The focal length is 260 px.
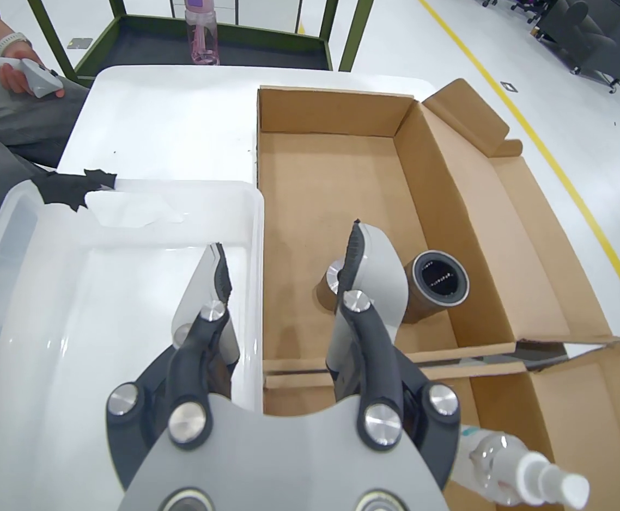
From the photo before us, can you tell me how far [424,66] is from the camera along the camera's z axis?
5.713 ft

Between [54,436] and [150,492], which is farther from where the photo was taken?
[54,436]

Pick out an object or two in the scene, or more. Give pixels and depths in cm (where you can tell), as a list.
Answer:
- black cylindrical bushing (436, 286)
- pink bottle (201, 22): 56.5 cm
- white spray bottle (502, 470): 14.4 cm
- clear plastic bin (120, 196)

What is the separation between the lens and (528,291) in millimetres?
286

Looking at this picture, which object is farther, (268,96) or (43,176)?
(268,96)

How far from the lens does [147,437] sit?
6.2cm

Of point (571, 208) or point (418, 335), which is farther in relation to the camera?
point (571, 208)

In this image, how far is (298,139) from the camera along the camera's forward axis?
1.209ft

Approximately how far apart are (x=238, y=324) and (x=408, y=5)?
3280mm

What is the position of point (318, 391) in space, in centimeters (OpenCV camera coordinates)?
(0.7, 12.5, 24.3)

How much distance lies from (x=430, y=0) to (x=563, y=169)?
7.552ft

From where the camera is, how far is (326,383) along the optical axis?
187 millimetres

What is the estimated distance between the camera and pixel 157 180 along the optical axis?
19.9cm

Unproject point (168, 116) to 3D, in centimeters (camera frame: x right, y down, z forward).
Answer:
(-21.1, -20.7, 36.0)

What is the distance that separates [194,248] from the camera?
0.283m

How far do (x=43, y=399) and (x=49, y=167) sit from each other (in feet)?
1.648

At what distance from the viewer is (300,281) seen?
28.5cm

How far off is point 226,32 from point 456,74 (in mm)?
1770
